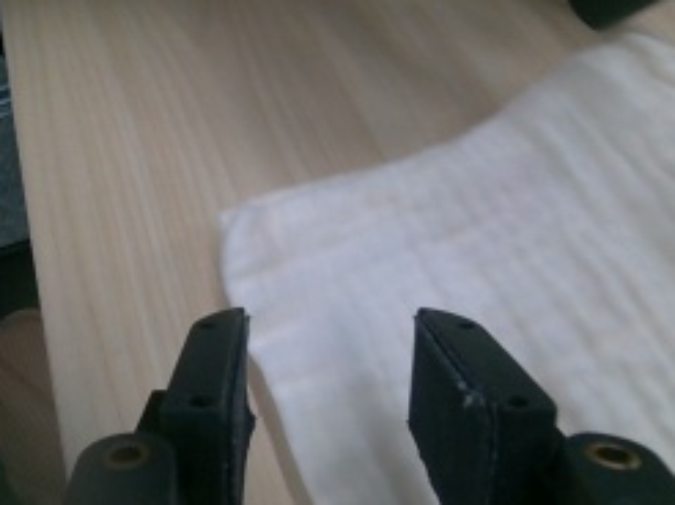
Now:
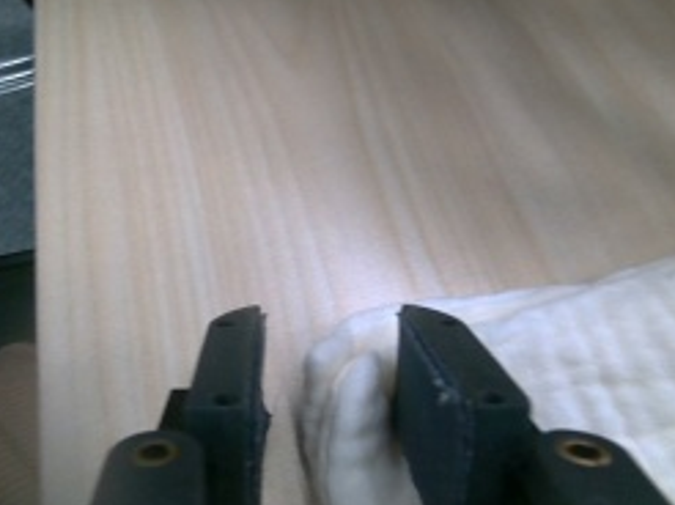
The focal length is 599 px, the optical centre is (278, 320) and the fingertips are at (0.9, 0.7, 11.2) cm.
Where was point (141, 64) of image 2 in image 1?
[91, 67]
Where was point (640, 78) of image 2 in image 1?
[455, 34]
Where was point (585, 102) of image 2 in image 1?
[418, 60]
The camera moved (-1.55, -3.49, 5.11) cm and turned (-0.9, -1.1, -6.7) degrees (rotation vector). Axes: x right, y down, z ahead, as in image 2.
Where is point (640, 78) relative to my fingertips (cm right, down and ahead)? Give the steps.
Same point in image 1: (455, 34)
Lens distortion: small
Without the rotation = (455, 34) rotated by (0.9, 1.1, 6.7) degrees = (502, 44)
Shift in x = 502 − 640 = -138 px
Pixels from centre = 502 − 278 = 224 px
Depth = (focal length × move right − pixels from centre × move ahead) / shift = (599 × (-1.55) − 224 × 5.11) / (-138) = (-928.45 − 1144.64) / (-138) = -2073.09 / (-138) = 15.0 cm
Right of the camera = (x − centre x) × depth / focal length = (640 − 278) × 15.0 / 599 = 9.1 cm
Down from the camera = (y − centre y) × depth / focal length = (78 − 320) × 15.0 / 599 = -6.1 cm
Offset = (right, down, depth) − fingertips = (9.1, -6.1, 15.0) − (0.9, 0.7, 11.2) = (8.2, -6.8, 3.8) cm
Between the fingers? no
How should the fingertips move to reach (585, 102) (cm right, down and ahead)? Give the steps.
Same point in image 1: (418, 60)
Lens distortion: small
Without the rotation = (418, 60) rotated by (0.9, 1.1, 6.7) degrees = (462, 66)
Shift in x = 462 − 585 = -123 px
Pixels from centre = 462 − 278 = 184 px
Depth = (focal length × move right − pixels from centre × move ahead) / shift = (599 × (-1.55) − 184 × 5.11) / (-123) = (-928.45 − 940.24) / (-123) = -1868.69 / (-123) = 15.2 cm
Right of the camera = (x − centre x) × depth / focal length = (585 − 278) × 15.2 / 599 = 7.8 cm
Down from the camera = (y − centre y) × depth / focal length = (102 − 320) × 15.2 / 599 = -5.5 cm
Offset = (right, down, depth) − fingertips = (7.8, -5.5, 15.2) − (0.9, 0.7, 11.2) = (6.9, -6.2, 4.0) cm
Between the fingers? no
